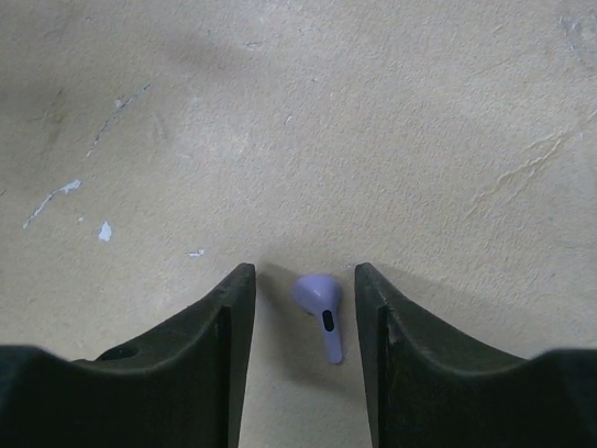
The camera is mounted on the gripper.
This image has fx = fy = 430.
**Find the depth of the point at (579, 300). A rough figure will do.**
6 inches.

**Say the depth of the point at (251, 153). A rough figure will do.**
6 inches.

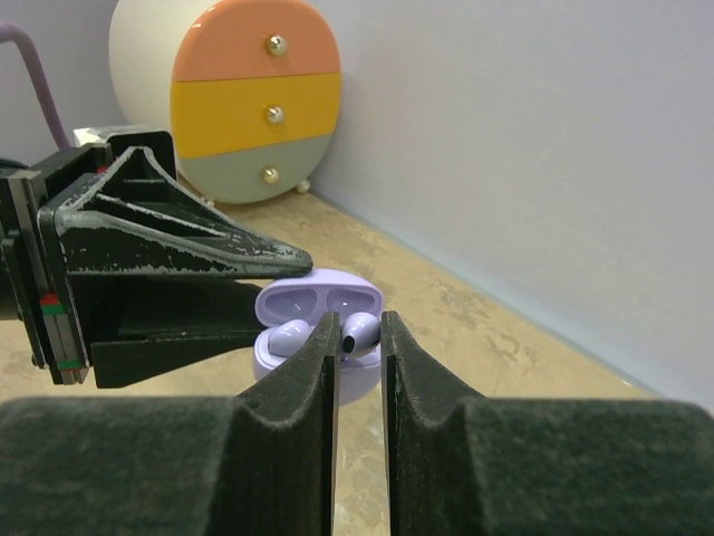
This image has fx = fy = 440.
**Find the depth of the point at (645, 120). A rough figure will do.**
16 inches.

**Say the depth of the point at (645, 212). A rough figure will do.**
17 inches.

